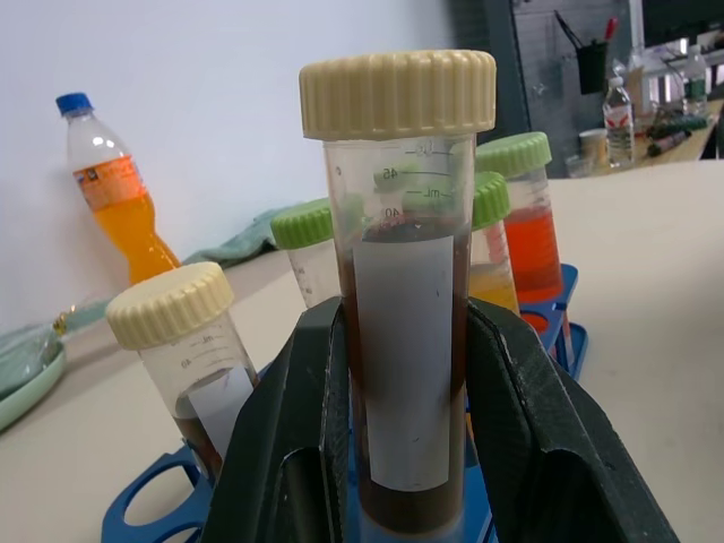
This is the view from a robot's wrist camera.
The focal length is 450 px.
- the surface at [199, 501] or the surface at [65, 401] nearer to camera
Reply in plain English.
- The surface at [199, 501] is in front.
- Now determine: the surface at [556, 427] or the surface at [84, 108], which is farther from the camera? Reply in plain English.
- The surface at [84, 108], by depth.
- I want to know how far the surface at [556, 427] is from the surface at [65, 401]. No need to be exact. Reply in plain English.
- About 0.41m, straight-line.
- The surface at [399, 196] to the surface at [33, 377], how far? No need to be exact. Reply in plain English.
- Roughly 0.40m.
- For this image, determine the depth of the surface at [399, 196]. No need to be exact. Reply in plain English.
- Maybe 0.07m.
- What's the z-distance of the surface at [33, 377] from the camera? No need to be exact. Reply in plain English.
- 0.35m from the camera.
- If you measured straight from the surface at [84, 108] to the surface at [199, 501] with a ruler, what would you get? No need to be exact. Reply in plain English.
- It's about 0.46m.
- Please tell me the depth of the surface at [437, 325] as seen from the camera. No need to be exact. Reply in plain English.
- The depth is 0.08m.
